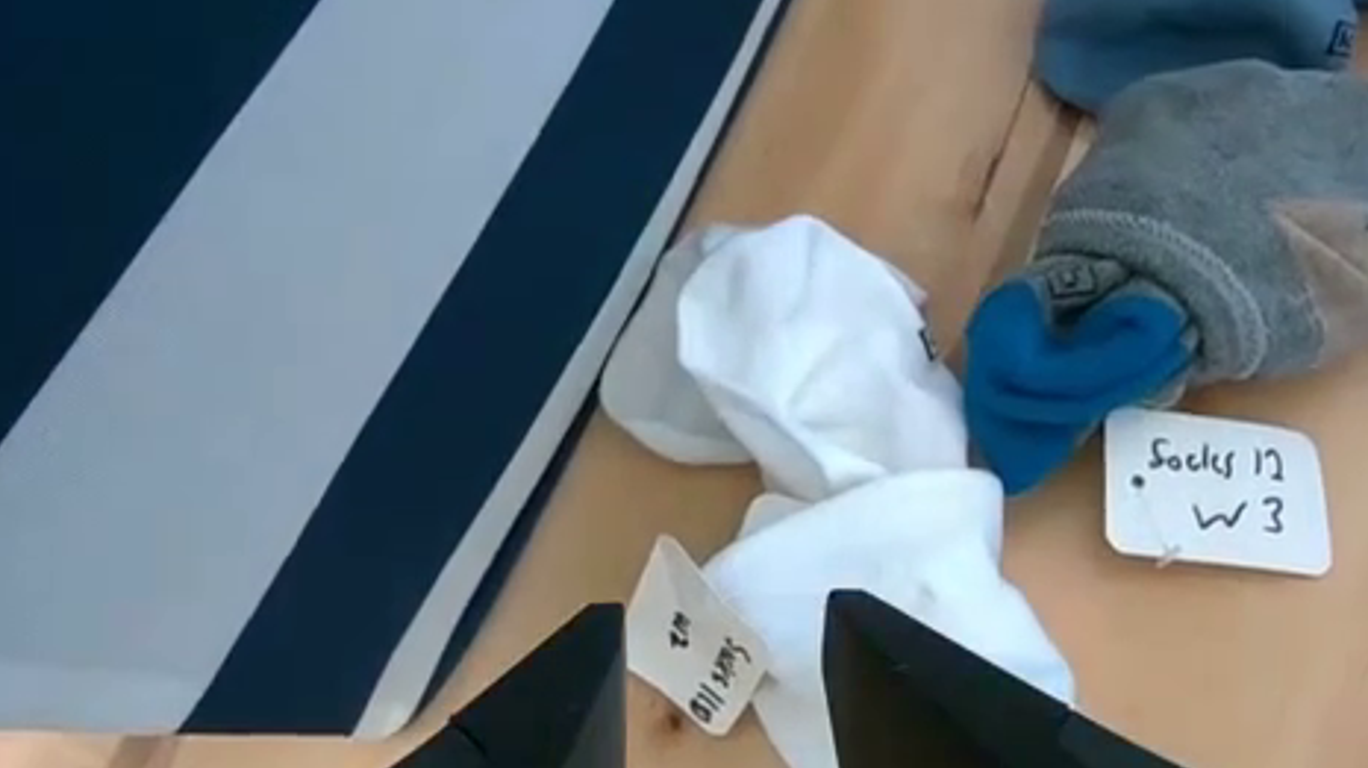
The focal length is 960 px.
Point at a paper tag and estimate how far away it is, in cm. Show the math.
Location: (1210, 478)
Endpoints: (1108, 480), (1325, 502)
Size in pixels = sqrt((1325 - 1108)^2 + (502 - 480)^2) = 218 px
Real size ≈ 4.8 cm
Distance from the camera = focal length * real size / size in pixels = 960 * 4.8 / 218 = 21.1 cm
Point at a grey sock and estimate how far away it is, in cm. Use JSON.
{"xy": [1160, 7], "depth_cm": 25.3}
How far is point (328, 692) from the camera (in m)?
0.207
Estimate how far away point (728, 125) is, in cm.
30.4
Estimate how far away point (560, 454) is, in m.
0.273
